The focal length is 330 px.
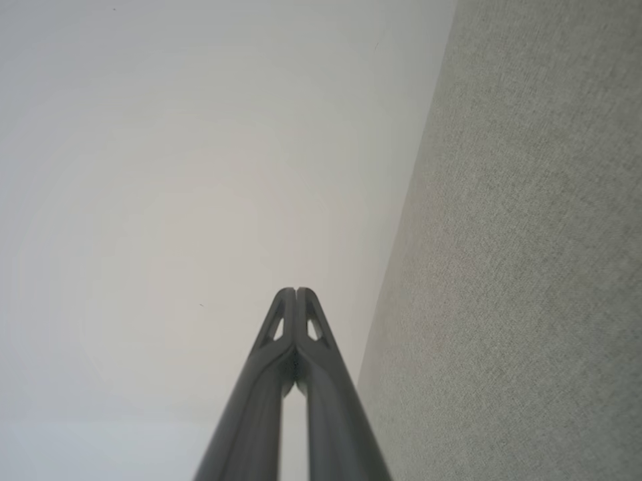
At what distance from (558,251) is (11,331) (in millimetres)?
861

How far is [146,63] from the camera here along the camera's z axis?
0.423 m

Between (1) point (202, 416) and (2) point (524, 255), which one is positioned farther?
(1) point (202, 416)

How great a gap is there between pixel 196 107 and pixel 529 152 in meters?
0.430

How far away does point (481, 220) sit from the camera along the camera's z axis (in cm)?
21.2

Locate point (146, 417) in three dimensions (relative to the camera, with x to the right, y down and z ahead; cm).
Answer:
(-42.7, 43.5, 77.4)

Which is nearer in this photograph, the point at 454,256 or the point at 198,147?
the point at 454,256

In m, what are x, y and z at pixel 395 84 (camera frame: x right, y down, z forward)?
(0.107, -0.226, 0.485)

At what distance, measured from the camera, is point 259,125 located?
485 mm

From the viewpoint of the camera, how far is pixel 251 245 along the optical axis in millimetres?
574

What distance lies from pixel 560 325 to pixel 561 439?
0.051 m

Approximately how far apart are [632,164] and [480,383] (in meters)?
0.146

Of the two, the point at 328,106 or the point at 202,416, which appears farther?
the point at 202,416

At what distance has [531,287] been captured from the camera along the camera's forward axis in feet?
0.557

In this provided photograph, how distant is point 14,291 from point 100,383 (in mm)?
277

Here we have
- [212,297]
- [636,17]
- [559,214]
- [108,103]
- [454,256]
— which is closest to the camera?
[636,17]

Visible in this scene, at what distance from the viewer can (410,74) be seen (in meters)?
0.479

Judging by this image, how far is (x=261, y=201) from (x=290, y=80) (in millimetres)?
188

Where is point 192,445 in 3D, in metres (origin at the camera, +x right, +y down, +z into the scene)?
(-0.338, 0.542, 0.844)

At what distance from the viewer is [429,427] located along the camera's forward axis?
28.2 cm

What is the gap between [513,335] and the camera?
18.2 cm

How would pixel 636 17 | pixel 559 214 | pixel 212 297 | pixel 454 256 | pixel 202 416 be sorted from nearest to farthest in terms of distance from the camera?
1. pixel 636 17
2. pixel 559 214
3. pixel 454 256
4. pixel 212 297
5. pixel 202 416

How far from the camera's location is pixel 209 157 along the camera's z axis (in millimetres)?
496
